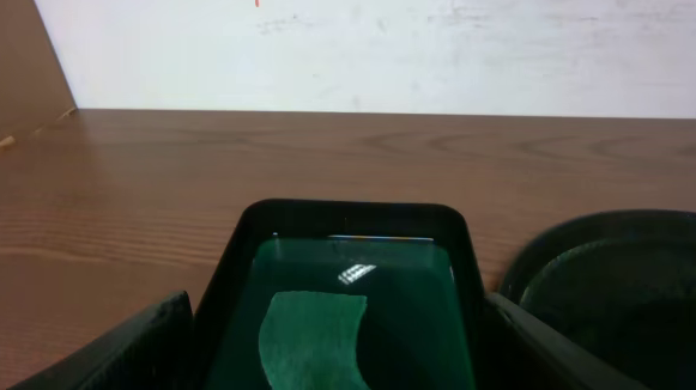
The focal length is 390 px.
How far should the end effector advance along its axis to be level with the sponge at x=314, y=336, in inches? The approach depth from the fingertips to the sponge at x=314, y=336 is about 4.0 inches.
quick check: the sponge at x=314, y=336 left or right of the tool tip In this image, the sponge at x=314, y=336 sits on the gripper's left.
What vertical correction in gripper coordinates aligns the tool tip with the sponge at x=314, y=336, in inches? The TCP, moving up or down in gripper coordinates to center on the sponge at x=314, y=336, needs to go 4.9 inches down.
